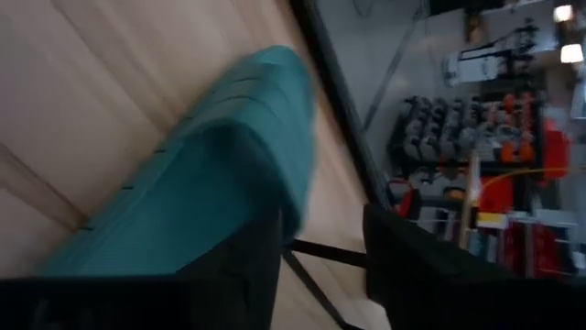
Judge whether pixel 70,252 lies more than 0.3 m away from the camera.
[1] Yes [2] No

[2] No

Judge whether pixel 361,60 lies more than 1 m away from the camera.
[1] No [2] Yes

[2] Yes

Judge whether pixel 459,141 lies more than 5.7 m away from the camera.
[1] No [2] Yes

[1] No

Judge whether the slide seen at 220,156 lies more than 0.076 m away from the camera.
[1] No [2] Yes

[2] Yes

